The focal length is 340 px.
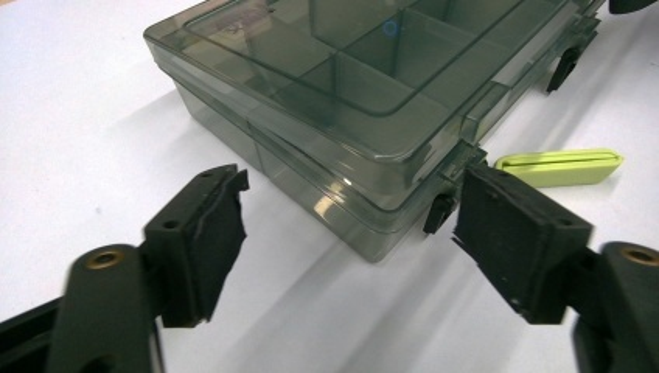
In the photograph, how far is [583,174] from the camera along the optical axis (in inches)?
5.68

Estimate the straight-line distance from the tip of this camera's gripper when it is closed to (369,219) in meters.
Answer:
0.014

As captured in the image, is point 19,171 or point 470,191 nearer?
point 470,191

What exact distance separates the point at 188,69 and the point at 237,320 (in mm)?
99

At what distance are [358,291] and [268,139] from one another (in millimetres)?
65

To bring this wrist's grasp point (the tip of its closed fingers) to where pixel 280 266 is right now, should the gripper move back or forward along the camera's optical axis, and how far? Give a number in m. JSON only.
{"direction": "forward", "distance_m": 0.021}

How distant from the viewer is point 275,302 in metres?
0.124

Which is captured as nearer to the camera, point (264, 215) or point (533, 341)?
point (533, 341)

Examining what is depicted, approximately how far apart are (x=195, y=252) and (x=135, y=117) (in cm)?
14.7

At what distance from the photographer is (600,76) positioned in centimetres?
19.5

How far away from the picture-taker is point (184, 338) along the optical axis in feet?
0.386

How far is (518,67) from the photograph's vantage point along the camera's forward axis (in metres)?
0.121

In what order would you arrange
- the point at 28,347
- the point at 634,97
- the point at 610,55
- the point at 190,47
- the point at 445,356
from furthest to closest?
the point at 610,55
the point at 634,97
the point at 190,47
the point at 445,356
the point at 28,347

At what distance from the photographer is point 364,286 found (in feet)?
0.416

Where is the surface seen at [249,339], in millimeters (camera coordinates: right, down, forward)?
(-28, 53, 117)

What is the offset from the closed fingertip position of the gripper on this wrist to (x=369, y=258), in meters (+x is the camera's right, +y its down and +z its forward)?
(0.005, 0.026, 0.018)

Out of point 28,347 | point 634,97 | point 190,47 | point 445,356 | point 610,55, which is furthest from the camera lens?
point 610,55

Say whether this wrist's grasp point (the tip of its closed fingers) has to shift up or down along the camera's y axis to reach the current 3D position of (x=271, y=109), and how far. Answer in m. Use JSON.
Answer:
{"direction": "up", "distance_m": 0.026}

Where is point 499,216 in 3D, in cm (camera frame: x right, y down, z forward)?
(3.9, 0.7, 7.6)

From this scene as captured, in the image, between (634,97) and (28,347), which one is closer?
(28,347)

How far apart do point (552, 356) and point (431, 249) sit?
52 mm

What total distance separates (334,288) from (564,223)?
0.082 metres

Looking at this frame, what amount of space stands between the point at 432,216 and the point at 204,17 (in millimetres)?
134

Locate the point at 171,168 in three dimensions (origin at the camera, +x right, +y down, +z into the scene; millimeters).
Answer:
(-76, -9, 161)

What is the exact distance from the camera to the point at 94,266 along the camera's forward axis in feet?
0.207

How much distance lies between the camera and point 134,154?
167mm

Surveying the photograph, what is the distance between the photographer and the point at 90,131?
0.176 metres
